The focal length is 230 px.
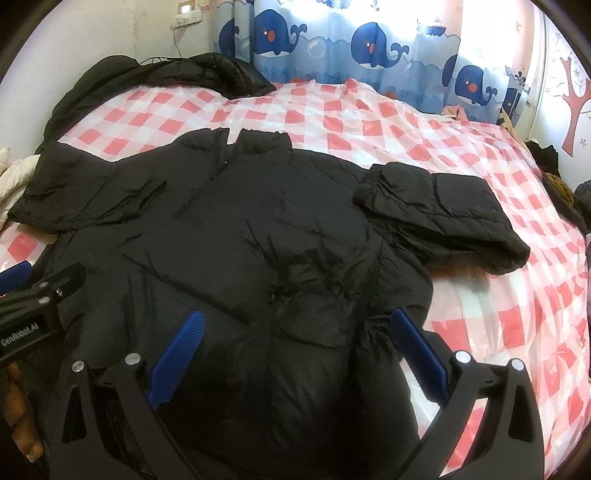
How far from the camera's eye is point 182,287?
0.159 meters

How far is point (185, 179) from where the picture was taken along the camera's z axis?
0.360m

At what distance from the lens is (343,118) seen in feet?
1.984

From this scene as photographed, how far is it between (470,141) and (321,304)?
0.820m

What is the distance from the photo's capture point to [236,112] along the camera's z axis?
1.973ft

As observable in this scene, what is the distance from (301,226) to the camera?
23.9cm

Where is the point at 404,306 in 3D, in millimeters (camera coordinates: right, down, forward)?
(96, 53, 181)

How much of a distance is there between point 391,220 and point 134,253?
283 millimetres

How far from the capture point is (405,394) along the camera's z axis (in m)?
0.130

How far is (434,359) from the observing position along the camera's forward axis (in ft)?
0.216

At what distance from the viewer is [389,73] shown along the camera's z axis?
30.30 inches

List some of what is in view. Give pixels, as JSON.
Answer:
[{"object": "whale-print curtain", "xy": [369, 44]}]

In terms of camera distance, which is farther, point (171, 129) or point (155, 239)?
point (171, 129)

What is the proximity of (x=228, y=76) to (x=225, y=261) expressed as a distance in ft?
2.789

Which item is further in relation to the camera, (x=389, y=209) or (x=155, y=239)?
(x=389, y=209)

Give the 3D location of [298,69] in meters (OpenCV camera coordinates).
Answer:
(0.010, -0.797, 0.786)

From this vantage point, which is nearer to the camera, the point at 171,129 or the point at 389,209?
the point at 389,209

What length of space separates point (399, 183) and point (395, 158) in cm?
20.0
